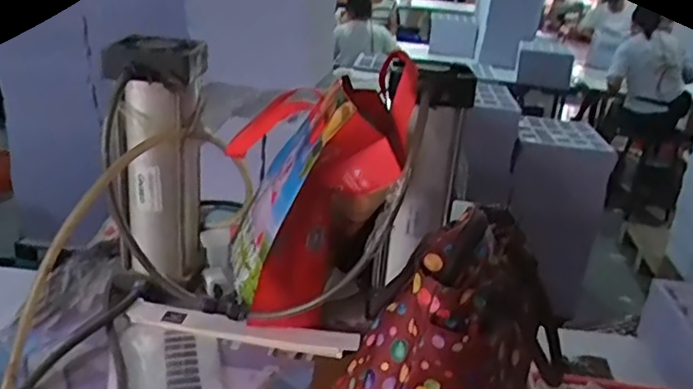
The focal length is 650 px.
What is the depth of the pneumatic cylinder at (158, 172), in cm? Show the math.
Edges: (168, 36), (166, 278)
Physical span ~ 27.8 cm
Apparent span = sqrt((168 - 166)**2 + (278 - 36)**2) = 242 px
Depth = focal length * physical span / apparent span = 650 * 27.8 / 242 = 74.7 cm
